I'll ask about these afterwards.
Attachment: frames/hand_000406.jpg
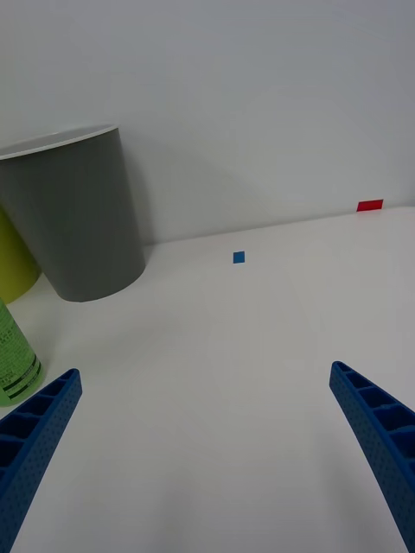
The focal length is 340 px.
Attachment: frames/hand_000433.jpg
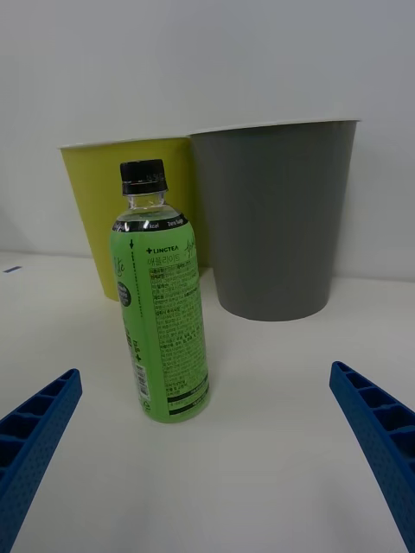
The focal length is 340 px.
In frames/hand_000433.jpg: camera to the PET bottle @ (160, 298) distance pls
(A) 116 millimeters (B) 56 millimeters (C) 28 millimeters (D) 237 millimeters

D

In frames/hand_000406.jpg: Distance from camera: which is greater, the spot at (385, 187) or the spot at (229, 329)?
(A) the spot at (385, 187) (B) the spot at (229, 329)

A

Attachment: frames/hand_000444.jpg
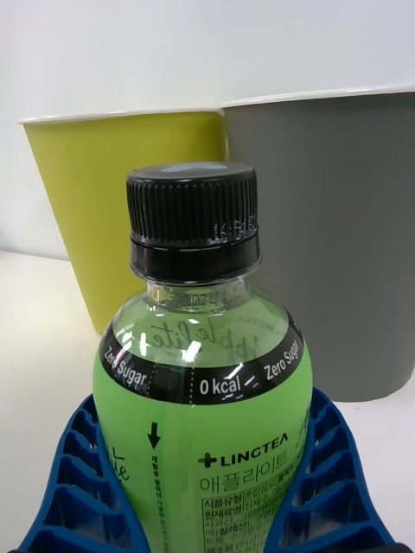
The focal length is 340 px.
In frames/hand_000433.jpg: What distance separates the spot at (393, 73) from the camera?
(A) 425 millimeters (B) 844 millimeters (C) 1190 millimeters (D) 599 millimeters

A

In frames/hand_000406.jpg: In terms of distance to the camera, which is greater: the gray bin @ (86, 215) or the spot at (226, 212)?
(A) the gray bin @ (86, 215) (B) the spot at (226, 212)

B

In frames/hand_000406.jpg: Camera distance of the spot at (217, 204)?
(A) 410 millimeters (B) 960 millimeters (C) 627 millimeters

C

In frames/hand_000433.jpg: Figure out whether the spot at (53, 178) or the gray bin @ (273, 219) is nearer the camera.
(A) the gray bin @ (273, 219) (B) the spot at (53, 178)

A

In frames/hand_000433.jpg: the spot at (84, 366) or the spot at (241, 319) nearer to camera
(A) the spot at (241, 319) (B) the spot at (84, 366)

B

